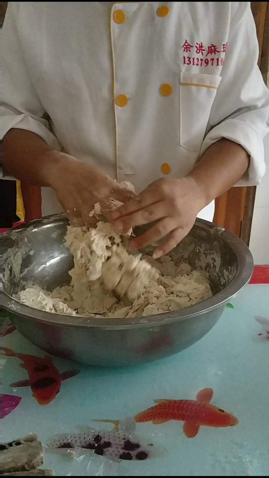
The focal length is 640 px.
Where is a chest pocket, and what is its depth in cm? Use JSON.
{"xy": [196, 107], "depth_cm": 121.9}
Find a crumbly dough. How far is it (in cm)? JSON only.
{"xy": [118, 278], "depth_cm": 111.3}
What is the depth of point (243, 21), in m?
1.18
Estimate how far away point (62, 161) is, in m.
1.13
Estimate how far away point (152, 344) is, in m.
0.94
